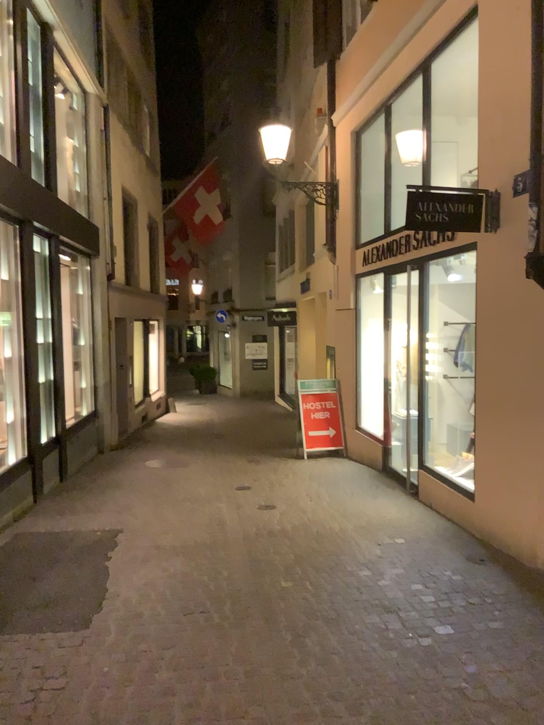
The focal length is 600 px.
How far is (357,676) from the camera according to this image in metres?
2.89

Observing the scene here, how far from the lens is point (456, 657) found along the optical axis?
3.04 metres

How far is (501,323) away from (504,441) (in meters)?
0.91

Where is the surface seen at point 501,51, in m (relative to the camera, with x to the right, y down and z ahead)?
(1.67, -2.20, 4.36)

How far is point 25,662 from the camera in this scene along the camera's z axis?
306 centimetres

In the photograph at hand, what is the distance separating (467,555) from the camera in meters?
4.56

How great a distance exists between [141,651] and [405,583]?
177 cm

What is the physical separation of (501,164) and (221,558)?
3622mm

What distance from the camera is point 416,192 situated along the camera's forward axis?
451 cm

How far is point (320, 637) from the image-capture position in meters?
3.29

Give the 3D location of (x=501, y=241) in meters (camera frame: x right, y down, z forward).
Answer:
(1.73, -0.86, 4.53)

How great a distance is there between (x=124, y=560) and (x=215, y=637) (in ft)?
4.67

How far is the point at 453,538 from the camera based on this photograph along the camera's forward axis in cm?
495

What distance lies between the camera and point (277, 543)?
16.1ft

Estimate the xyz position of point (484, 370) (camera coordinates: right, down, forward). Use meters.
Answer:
(1.69, 0.13, 4.76)

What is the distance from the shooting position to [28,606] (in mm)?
3732
